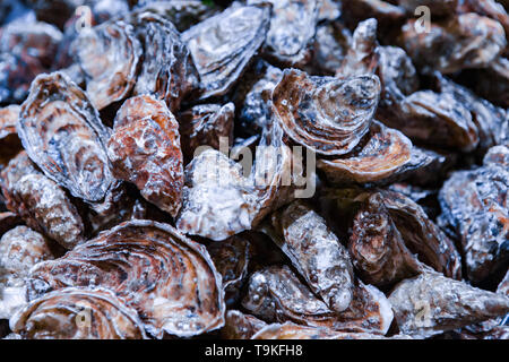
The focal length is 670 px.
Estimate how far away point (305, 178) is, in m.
0.37
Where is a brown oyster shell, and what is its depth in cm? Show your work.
Pixel: (144, 277)
Edge pixels: (40, 264), (223, 298)
Size in pixels = √((223 - 40)² + (298 - 264)²) = 186 px
Actual size ≈ 9.5 cm
Distance from the camera = focal length · actual size / size in pixels = 670 · 9.5 / 186 = 34.2 cm
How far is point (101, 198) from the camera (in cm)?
37.4
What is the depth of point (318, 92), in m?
0.38
